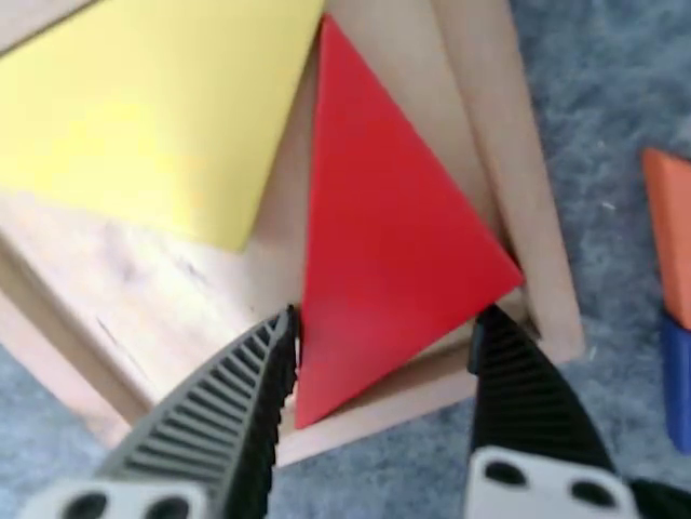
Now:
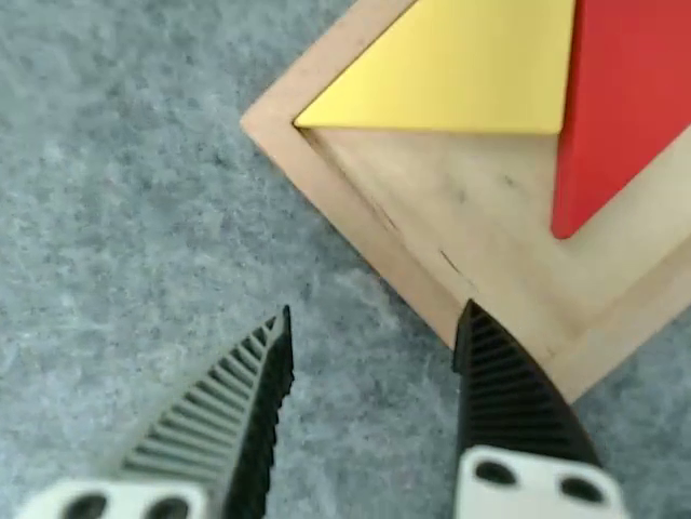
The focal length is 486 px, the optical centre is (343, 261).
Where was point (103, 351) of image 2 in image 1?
out of view
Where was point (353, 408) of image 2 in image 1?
hidden
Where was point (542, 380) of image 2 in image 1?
on the gripper
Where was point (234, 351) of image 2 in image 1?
on the gripper
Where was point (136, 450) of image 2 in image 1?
on the gripper
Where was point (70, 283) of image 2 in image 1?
out of view
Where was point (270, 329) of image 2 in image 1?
on the gripper
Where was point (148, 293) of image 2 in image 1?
out of view
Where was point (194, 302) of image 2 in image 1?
out of view
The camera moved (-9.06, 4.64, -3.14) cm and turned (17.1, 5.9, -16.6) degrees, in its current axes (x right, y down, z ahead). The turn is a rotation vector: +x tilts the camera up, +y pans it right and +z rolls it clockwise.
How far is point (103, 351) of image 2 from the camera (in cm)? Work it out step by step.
Same point in image 1: out of view, so can't triangulate
Estimated depth ~ 14.3 cm
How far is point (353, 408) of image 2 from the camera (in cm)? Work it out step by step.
Same point in image 1: hidden, so can't triangulate
Estimated depth ~ 14.9 cm
